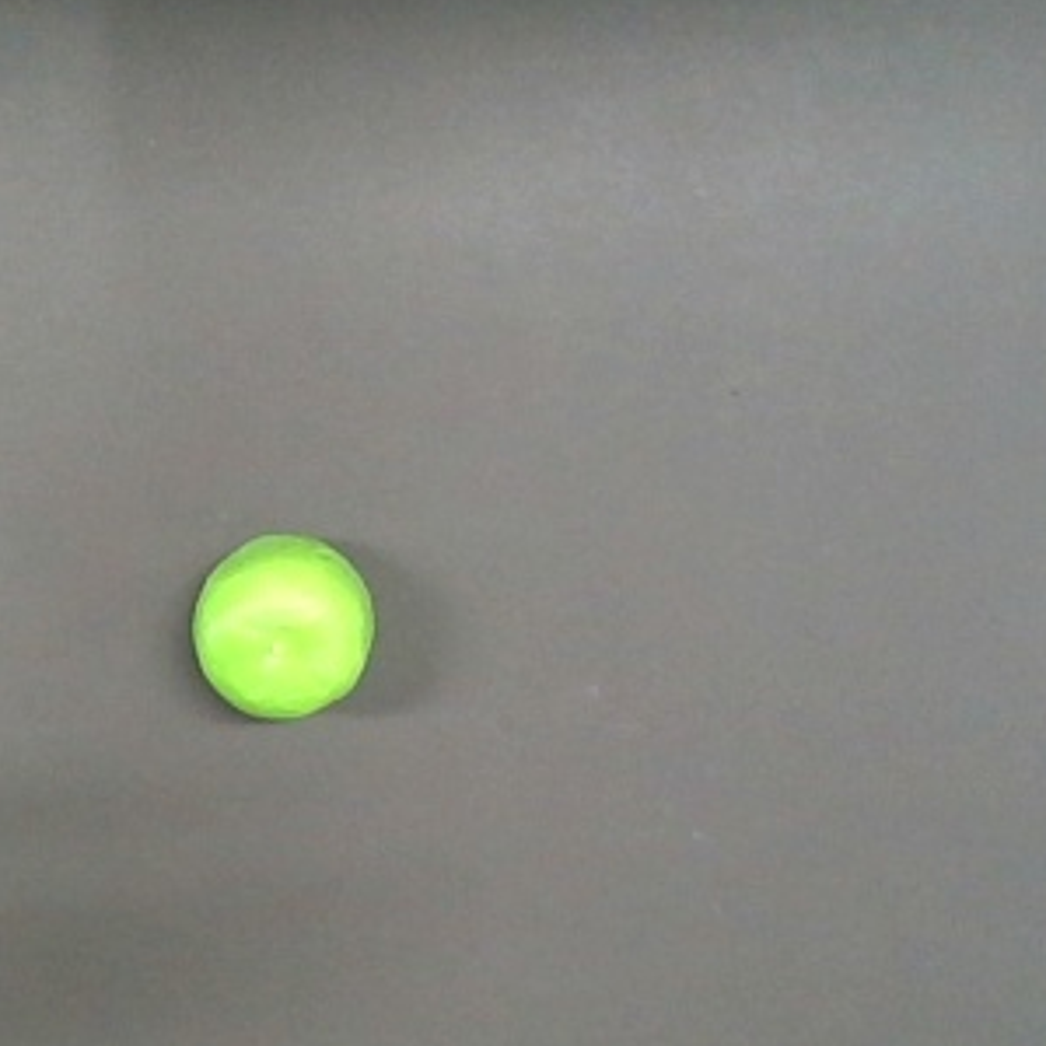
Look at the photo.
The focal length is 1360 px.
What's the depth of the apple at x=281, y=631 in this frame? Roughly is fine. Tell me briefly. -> That's 550mm.
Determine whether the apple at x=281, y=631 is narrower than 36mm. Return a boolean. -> false
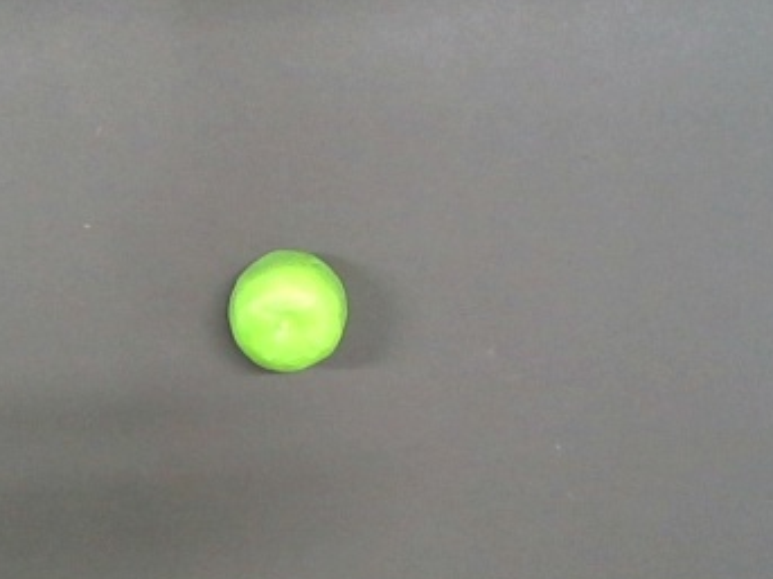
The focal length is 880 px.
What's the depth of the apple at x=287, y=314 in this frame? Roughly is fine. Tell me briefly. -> That's 540mm.
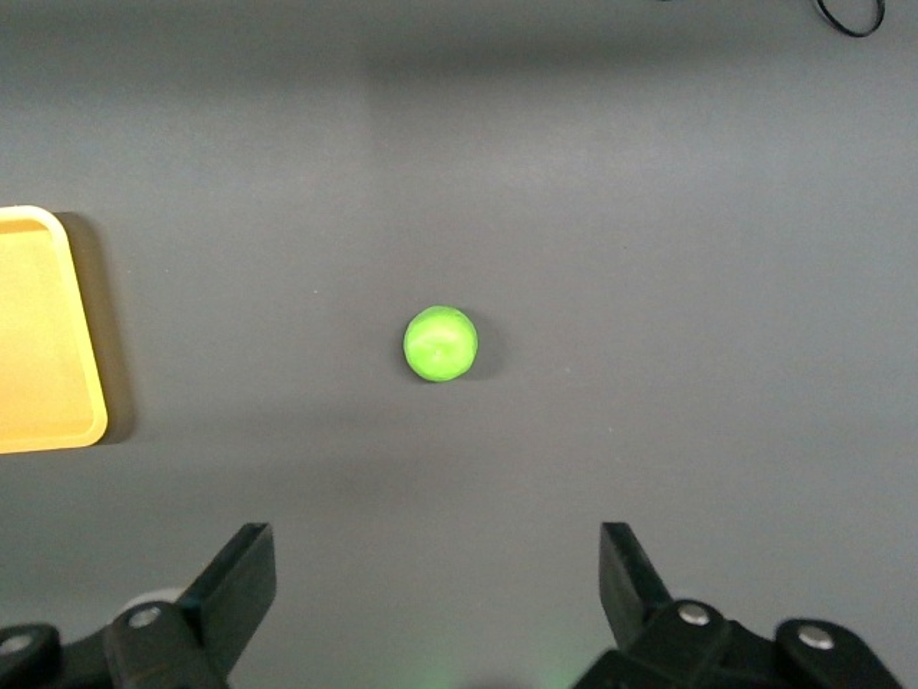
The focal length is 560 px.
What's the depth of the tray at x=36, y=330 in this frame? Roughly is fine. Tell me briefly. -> That's 620mm.
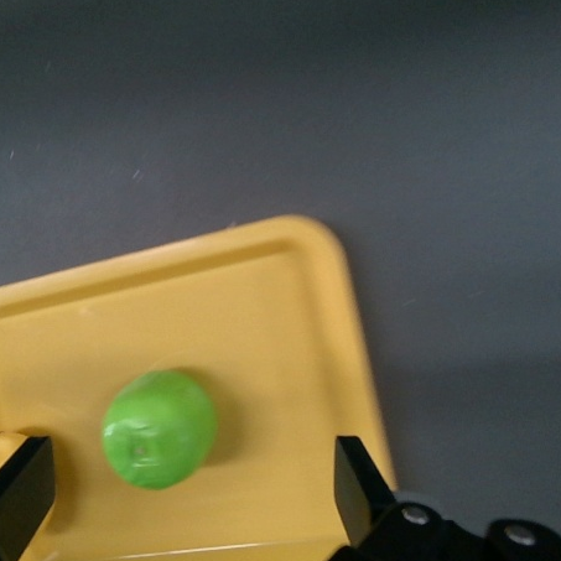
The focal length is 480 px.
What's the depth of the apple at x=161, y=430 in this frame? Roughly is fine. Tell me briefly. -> That's 290mm.
